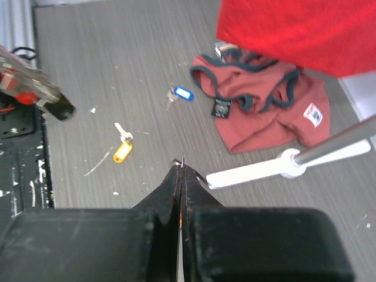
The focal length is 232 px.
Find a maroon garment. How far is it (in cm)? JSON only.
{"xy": [264, 109], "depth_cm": 48.4}
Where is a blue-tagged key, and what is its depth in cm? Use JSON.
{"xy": [183, 94], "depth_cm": 52.8}
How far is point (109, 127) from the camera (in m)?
0.493
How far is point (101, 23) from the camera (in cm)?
58.3
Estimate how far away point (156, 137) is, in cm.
49.4
